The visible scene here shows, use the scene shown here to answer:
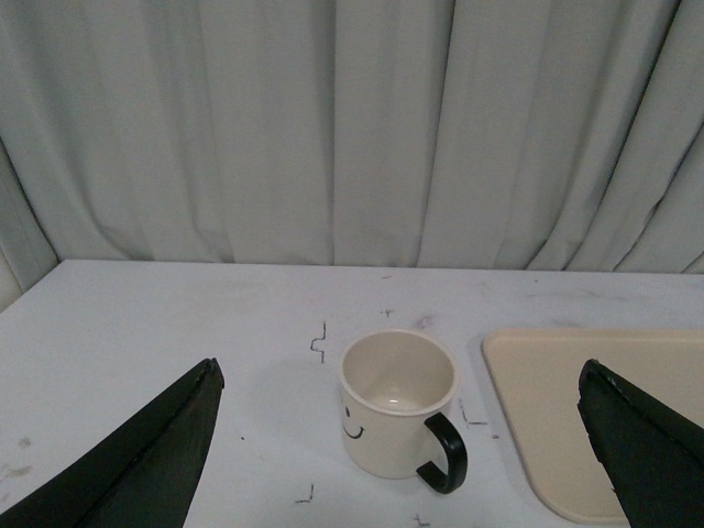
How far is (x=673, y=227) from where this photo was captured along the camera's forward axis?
1.874 ft

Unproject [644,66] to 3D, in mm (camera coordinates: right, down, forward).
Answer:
(311, -217, 463)

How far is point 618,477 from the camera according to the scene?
87 mm

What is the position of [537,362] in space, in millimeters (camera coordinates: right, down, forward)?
(198, 98, 467)

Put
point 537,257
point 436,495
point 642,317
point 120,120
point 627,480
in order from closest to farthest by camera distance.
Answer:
point 627,480 < point 436,495 < point 120,120 < point 642,317 < point 537,257

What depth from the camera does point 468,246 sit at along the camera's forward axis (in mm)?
597

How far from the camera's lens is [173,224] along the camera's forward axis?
0.583m

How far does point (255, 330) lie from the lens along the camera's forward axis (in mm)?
506

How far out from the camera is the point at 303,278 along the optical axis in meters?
0.602

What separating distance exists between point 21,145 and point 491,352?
0.594 metres

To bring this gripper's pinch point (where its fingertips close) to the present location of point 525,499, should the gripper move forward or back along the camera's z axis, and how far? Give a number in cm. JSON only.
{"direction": "forward", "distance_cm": 23.3}

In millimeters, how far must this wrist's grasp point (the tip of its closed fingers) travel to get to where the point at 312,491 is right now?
285

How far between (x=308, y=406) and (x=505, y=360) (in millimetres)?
216

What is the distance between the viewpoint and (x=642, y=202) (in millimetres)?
547

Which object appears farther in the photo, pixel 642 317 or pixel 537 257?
pixel 537 257

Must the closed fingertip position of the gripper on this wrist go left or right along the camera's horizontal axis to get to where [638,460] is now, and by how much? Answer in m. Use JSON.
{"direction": "right", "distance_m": 0.045}

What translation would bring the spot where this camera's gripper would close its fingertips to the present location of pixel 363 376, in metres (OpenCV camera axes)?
(0.001, 0.072, 0.283)

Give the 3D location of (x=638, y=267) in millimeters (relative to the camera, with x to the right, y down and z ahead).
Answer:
(411, -4, 623)

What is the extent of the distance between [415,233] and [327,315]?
0.163m

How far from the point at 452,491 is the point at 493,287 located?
33.3 cm

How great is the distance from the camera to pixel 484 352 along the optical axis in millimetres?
471

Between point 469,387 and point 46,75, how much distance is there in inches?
21.99

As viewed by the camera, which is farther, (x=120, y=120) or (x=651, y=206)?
(x=651, y=206)

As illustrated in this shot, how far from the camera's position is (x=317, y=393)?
42.7cm

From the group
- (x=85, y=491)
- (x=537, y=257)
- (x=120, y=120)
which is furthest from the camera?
(x=537, y=257)

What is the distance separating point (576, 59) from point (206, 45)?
38.9 centimetres
